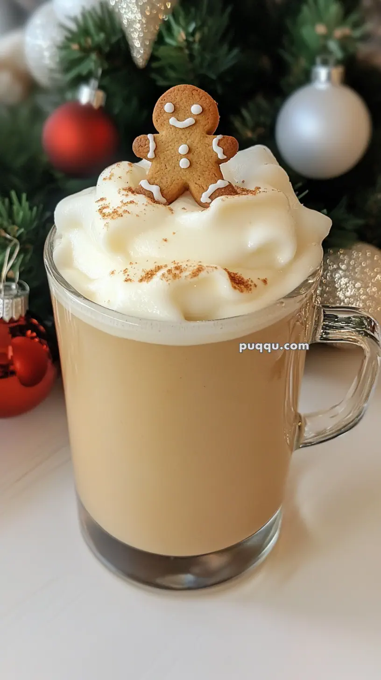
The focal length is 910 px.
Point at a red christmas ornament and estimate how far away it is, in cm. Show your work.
Location: (81, 134)
Endpoints: (70, 173), (95, 80)
Apparent size = √((95 - 70)² + (173 - 80)²) = 96 px
Real size ≈ 4.2 cm
Distance from the camera = focal length × real size / apparent size = 910 × 4.2 / 96 = 39.8 cm
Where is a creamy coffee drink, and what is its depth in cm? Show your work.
Location: (183, 351)
Endpoints: (169, 555), (224, 164)
Apparent size = √((224 - 169)² + (555 - 164)²) = 395 px
Real size ≈ 13.2 cm
Distance from the camera = focal length × real size / apparent size = 910 × 13.2 / 395 = 30.4 cm
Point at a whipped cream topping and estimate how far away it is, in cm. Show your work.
Location: (188, 243)
Endpoints: (53, 251), (327, 233)
Apparent size = √((327 - 53)² + (251 - 233)²) = 275 px
Real size ≈ 9.0 cm
Distance from the camera = focal length × real size / apparent size = 910 × 9.0 / 275 = 29.8 cm
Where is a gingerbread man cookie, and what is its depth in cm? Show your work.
Location: (186, 149)
Endpoints: (180, 195), (186, 85)
Apparent size = √((186 - 180)² + (195 - 85)²) = 110 px
Real size ≈ 3.8 cm
Distance from the camera = focal length × real size / apparent size = 910 × 3.8 / 110 = 31.4 cm
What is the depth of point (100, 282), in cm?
29.6
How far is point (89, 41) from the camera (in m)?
0.389
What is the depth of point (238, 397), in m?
0.304
